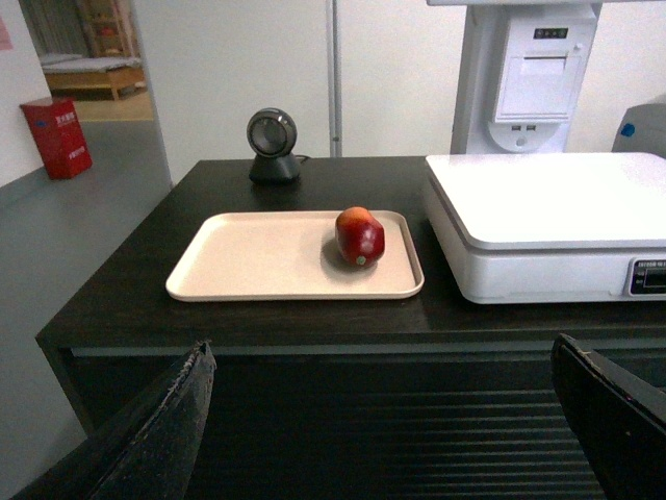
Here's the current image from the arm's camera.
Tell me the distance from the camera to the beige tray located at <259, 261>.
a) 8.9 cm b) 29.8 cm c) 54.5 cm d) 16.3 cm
c
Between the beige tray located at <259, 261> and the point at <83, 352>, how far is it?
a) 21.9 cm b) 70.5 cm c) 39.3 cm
a
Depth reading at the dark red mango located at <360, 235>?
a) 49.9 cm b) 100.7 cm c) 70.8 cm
a
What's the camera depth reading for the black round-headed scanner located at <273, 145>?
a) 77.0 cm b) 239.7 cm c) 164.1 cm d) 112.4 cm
a
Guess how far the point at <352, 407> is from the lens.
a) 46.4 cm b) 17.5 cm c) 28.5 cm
a
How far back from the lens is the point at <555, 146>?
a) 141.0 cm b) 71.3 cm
b
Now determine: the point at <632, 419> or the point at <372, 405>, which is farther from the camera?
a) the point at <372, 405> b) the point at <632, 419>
a
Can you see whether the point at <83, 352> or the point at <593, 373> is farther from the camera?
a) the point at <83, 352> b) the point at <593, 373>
a
